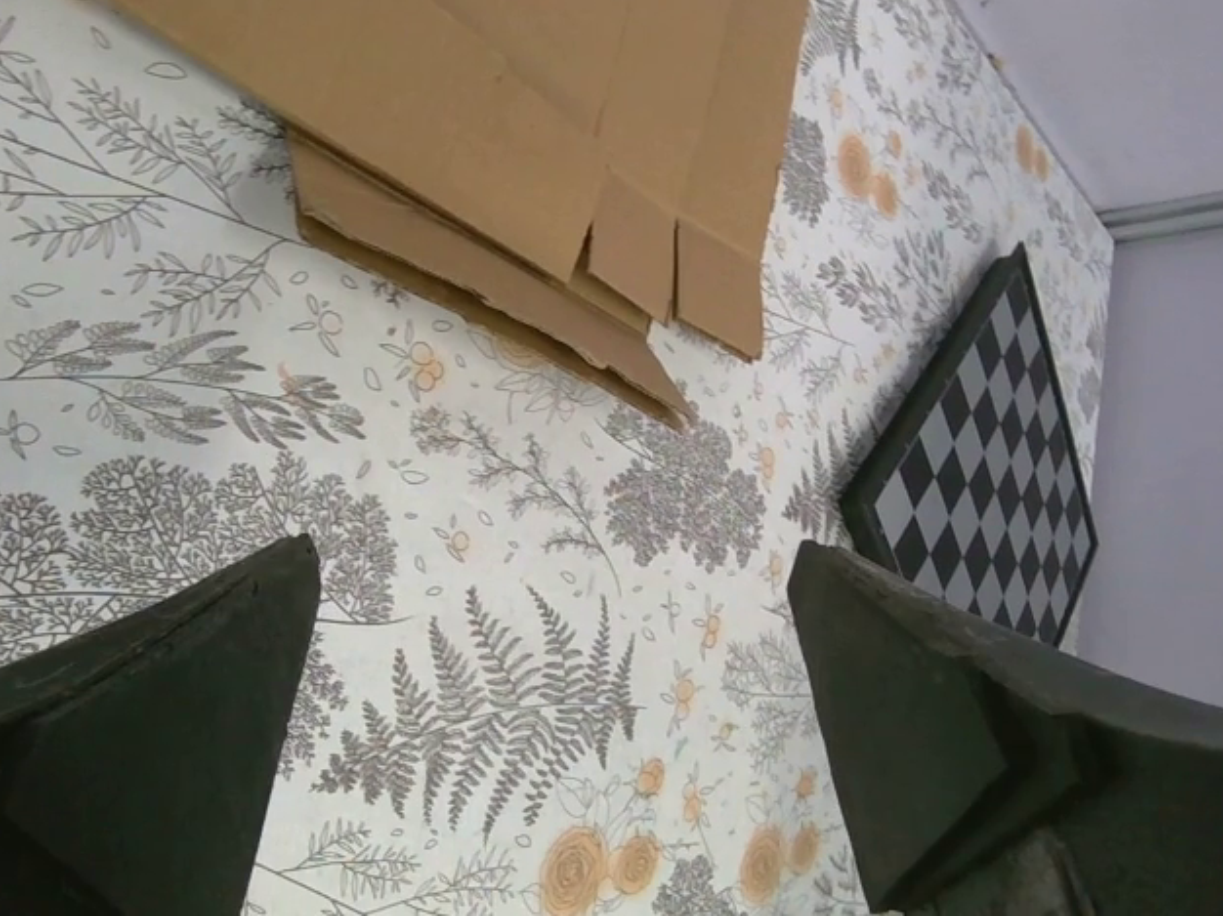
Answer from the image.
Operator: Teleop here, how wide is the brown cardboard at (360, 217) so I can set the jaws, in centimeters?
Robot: Probably around 2.5cm.
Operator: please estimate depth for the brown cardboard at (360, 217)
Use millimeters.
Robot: About 255mm.
